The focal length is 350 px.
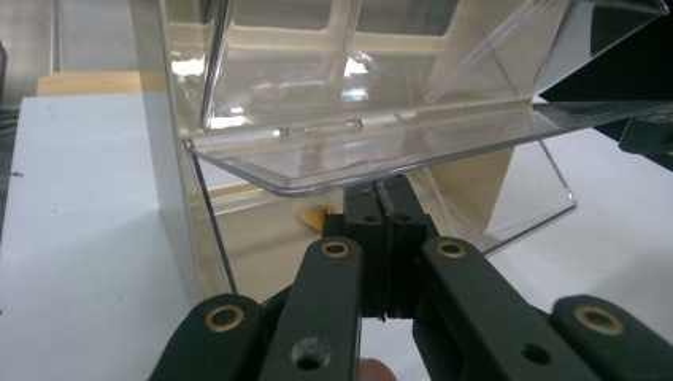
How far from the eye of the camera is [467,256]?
72mm

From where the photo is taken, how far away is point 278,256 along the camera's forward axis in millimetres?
259

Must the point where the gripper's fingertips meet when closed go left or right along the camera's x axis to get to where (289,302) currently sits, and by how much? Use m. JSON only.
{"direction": "left", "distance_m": 0.018}

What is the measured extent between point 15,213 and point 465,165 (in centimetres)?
36.6

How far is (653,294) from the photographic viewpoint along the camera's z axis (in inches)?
12.54

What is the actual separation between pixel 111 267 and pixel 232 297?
0.694 feet

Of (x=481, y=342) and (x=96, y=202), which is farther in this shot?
(x=96, y=202)

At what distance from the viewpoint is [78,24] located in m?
2.066

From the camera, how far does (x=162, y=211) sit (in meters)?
0.248

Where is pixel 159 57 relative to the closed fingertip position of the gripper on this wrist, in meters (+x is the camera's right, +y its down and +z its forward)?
(-0.078, -0.053, 0.021)

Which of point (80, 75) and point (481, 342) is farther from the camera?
point (80, 75)

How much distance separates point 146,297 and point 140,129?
0.632ft

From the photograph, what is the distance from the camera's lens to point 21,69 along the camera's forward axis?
1.596 meters

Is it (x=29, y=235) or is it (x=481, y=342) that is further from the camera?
(x=29, y=235)

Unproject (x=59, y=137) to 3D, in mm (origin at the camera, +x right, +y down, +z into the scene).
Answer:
(-249, -48, 307)

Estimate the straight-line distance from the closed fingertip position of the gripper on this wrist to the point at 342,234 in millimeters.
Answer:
25

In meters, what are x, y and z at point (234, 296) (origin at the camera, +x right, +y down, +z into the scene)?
(-0.019, 0.020, 0.064)

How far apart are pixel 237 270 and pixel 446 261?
0.658 ft

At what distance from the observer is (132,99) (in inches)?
14.77

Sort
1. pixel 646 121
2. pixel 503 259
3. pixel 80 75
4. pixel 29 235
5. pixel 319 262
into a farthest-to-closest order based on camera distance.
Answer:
pixel 80 75, pixel 503 259, pixel 29 235, pixel 646 121, pixel 319 262

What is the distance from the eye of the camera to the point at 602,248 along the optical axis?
0.354 metres

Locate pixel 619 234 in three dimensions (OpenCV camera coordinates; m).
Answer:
(0.316, 0.048, 0.381)

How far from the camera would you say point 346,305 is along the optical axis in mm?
58

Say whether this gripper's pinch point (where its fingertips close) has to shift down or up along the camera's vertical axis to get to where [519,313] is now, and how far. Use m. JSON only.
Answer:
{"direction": "down", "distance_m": 0.018}

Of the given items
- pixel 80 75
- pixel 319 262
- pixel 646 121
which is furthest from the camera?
pixel 80 75

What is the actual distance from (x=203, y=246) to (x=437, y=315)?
0.123 meters

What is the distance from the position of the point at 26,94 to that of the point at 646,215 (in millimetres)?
2055
